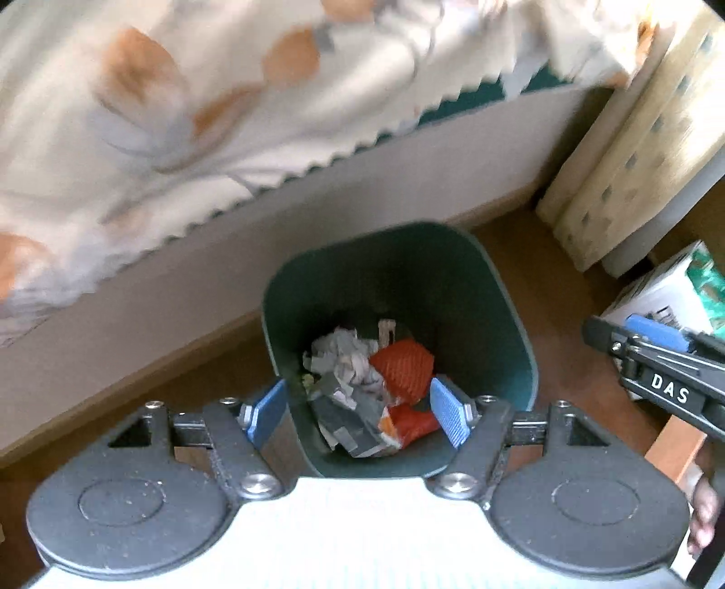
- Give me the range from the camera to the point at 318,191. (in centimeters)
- 31.8 centimeters from the camera.
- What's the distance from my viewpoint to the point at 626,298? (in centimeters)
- About 53.1 centimeters from the camera.
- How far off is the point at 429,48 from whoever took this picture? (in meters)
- It's roughly 0.164 meters from the lens.
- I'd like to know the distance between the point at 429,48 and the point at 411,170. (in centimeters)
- About 21.2 centimeters.
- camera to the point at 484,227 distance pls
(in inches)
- The point at 484,227 sits about 25.4 inches away.
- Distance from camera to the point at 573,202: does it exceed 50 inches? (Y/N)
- N.
